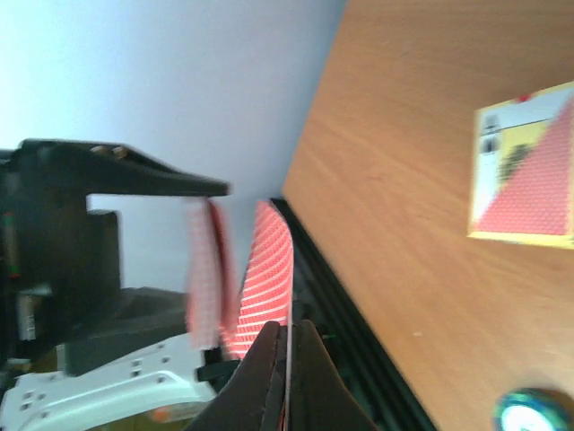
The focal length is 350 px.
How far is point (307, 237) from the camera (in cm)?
50.3
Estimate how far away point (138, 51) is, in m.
0.463
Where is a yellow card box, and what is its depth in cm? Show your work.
Position in the image: (523, 186)
Edges: (521, 97), (521, 242)
Size in pixels = 242 − 97 = 145 px
Real size ≈ 9.1 cm
Distance from the camera = focal length × real size / size in pixels = 350 × 9.1 / 145 = 22.0 cm
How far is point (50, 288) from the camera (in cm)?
15.6
